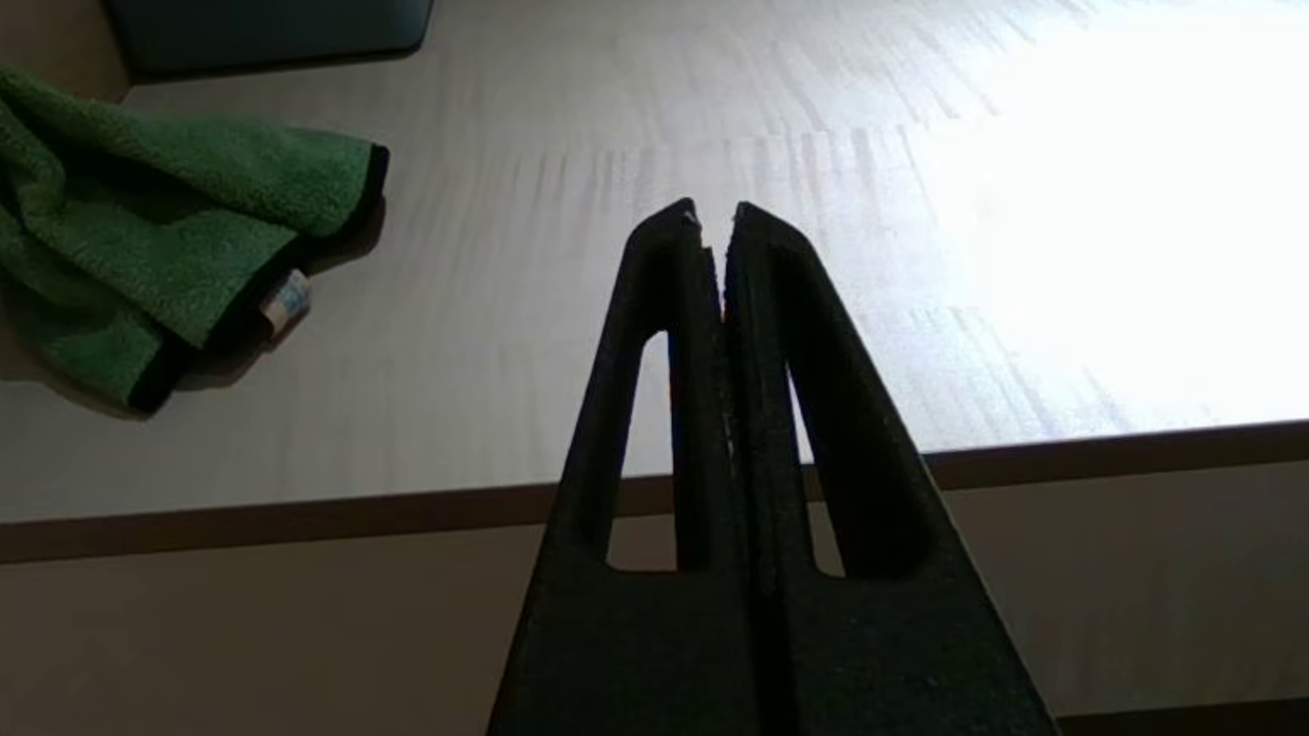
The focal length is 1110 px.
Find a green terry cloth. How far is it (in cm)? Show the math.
Pixel: (155, 215)
Edge pixels: (112, 401), (167, 116)
Size in pixels = √((167 − 112)² + (401 − 116)²) = 290 px
Physical size ≈ 10.7 cm
Depth = focal length × physical size / size in pixels = 1110 × 10.7 / 290 = 41.0 cm
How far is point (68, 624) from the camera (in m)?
0.39
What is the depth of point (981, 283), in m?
0.42
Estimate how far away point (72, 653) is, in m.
0.40
